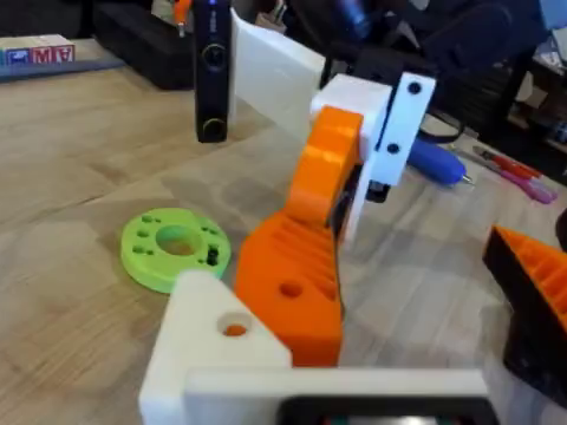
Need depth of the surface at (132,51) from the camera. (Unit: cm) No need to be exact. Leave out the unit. 62
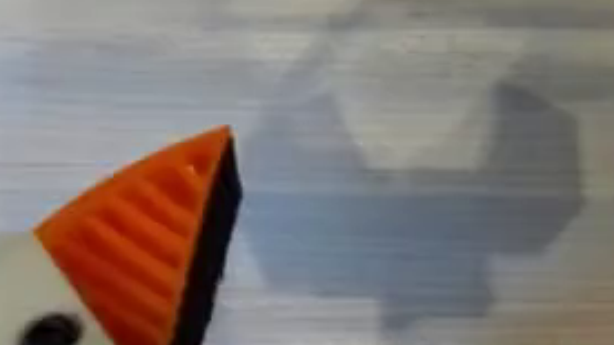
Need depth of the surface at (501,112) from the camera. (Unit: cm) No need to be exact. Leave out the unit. 27
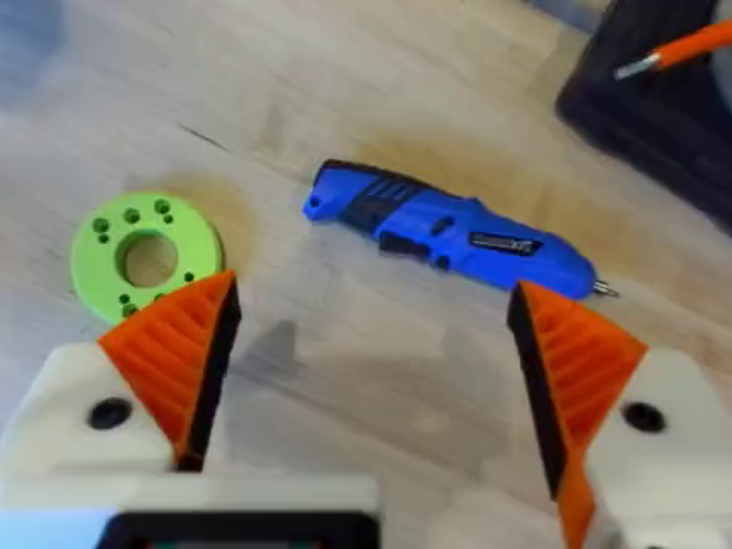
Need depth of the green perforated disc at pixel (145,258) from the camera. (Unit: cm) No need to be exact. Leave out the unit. 37
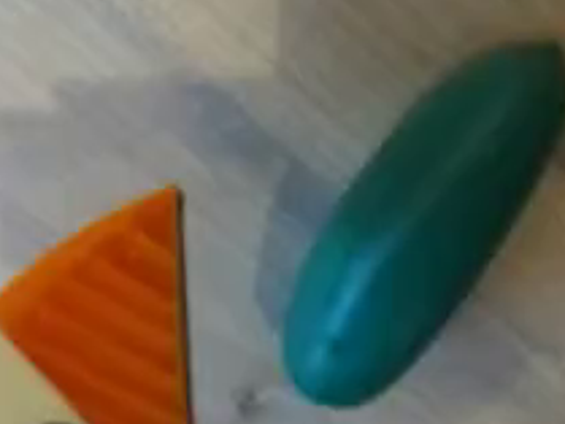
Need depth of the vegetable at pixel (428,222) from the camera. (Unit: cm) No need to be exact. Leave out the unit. 20
